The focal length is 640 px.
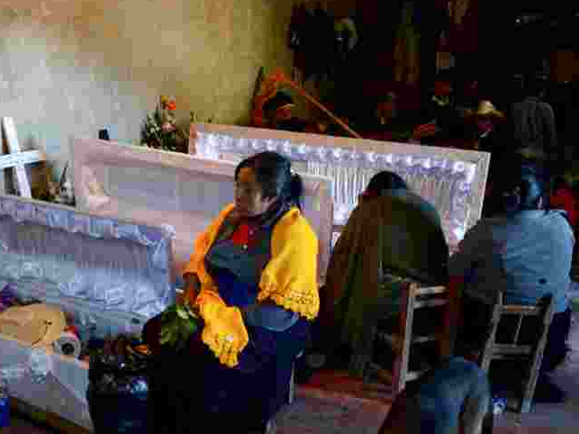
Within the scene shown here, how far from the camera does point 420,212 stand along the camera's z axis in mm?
3604

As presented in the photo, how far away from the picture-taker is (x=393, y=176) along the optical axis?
12.4 ft

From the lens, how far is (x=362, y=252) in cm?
364

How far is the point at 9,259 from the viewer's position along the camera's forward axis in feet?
12.1

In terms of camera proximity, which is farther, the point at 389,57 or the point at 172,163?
the point at 389,57

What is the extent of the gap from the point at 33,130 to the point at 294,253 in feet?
11.2

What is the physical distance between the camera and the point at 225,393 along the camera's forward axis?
285 cm

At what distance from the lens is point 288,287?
9.41 ft

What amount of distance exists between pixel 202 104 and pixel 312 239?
502 centimetres

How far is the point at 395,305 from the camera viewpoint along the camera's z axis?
3.65 meters

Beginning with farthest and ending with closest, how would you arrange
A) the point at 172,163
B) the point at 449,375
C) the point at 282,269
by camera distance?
the point at 172,163
the point at 282,269
the point at 449,375

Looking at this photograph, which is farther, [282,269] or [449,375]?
[282,269]

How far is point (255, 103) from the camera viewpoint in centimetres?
816

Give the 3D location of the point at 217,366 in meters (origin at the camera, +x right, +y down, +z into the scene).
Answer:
(-0.32, 0.66, 2.80)

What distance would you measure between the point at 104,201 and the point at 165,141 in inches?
89.5

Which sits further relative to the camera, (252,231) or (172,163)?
(172,163)

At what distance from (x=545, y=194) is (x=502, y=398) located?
1.17m

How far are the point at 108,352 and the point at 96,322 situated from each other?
2.60 ft

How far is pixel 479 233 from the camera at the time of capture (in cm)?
350

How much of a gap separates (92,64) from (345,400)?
3.95m

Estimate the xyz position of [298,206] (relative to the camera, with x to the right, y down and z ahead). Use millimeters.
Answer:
(42, -49, 3161)

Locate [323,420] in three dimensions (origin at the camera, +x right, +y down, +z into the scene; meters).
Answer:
(0.18, 1.10, 3.45)

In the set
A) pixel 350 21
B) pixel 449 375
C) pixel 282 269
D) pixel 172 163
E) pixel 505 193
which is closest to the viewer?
pixel 449 375
